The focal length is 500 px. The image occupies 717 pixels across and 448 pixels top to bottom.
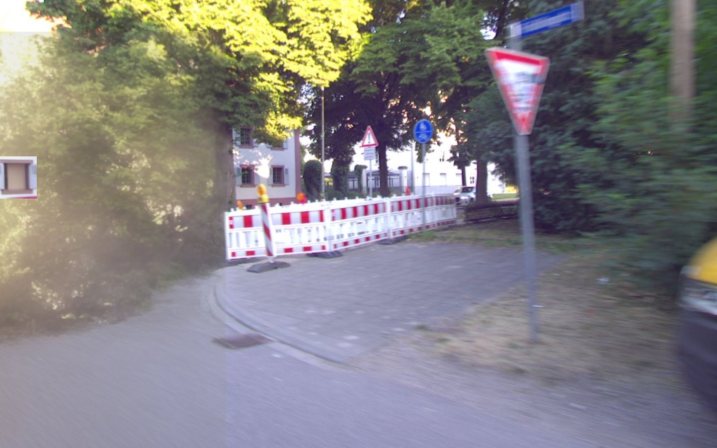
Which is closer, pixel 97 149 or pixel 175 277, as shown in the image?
pixel 175 277

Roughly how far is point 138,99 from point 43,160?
10.7 metres

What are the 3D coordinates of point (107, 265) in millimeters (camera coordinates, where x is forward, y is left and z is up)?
(11109, 5446, -868)

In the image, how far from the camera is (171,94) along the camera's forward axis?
22105mm

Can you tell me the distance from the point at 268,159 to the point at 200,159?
6.24m

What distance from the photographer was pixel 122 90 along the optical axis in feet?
69.0

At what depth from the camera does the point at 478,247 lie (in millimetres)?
10950

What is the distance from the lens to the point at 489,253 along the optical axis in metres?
10.1

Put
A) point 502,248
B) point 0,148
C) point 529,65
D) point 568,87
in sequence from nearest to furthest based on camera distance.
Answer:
point 529,65 → point 502,248 → point 568,87 → point 0,148

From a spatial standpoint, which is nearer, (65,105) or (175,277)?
(175,277)

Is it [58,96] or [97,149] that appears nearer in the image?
[58,96]

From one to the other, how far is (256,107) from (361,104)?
26.5ft

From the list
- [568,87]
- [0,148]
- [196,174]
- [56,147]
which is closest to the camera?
[568,87]

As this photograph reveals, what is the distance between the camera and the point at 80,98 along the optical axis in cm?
1995

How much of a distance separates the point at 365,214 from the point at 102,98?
1318 cm

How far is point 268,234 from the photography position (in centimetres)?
971

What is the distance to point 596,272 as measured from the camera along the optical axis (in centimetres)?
739

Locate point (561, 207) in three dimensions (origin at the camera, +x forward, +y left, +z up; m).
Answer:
(11.50, -4.69, 0.37)

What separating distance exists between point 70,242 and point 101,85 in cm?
617

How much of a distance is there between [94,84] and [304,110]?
13.7 meters

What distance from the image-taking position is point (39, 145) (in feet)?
93.8

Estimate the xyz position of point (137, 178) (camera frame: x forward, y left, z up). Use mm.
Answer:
(32812, 14338, 2918)

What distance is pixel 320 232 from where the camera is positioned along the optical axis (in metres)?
13.9
